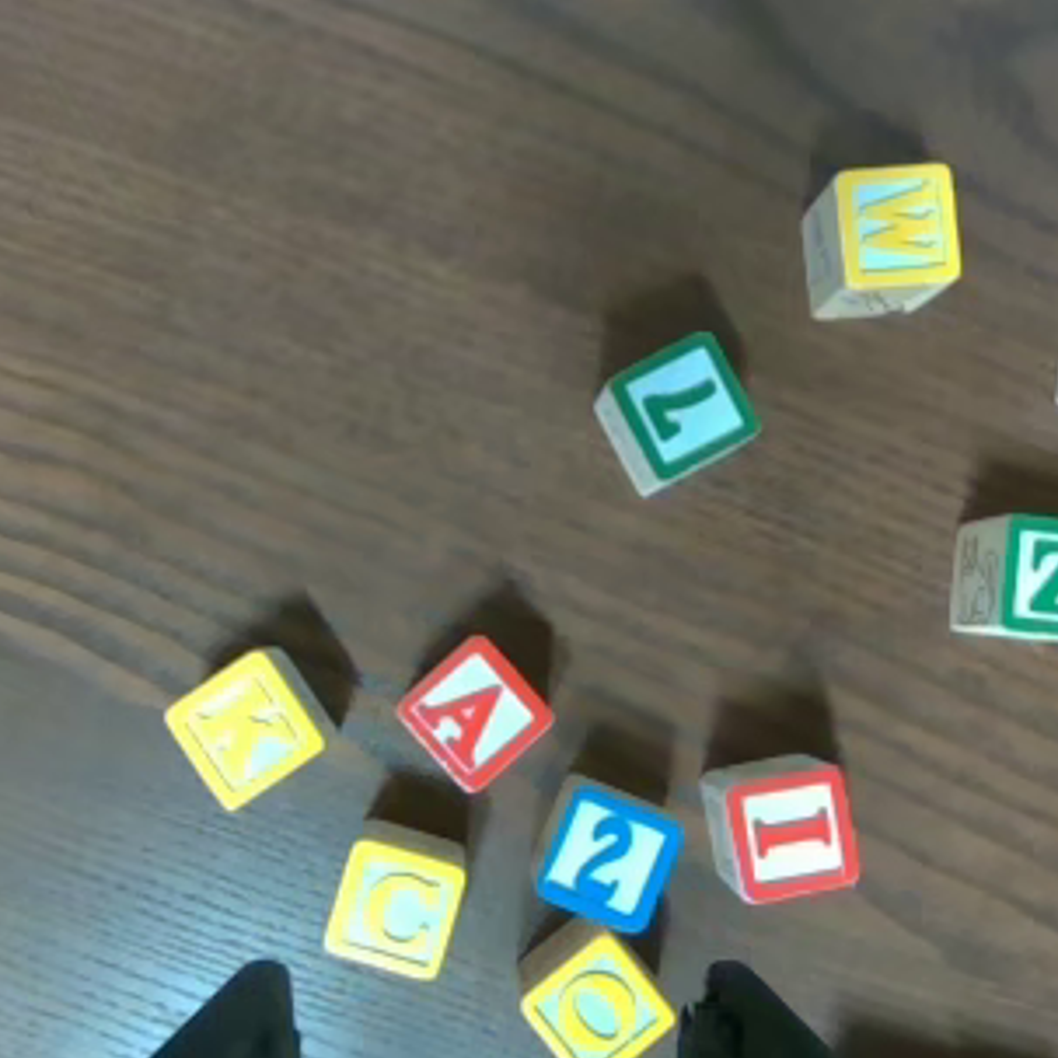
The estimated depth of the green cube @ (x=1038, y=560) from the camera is 287 millimetres.
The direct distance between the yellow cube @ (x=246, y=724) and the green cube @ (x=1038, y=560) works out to 204 millimetres.
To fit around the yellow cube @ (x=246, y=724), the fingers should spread 34 millimetres.
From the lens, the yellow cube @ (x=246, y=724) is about 283 millimetres away.
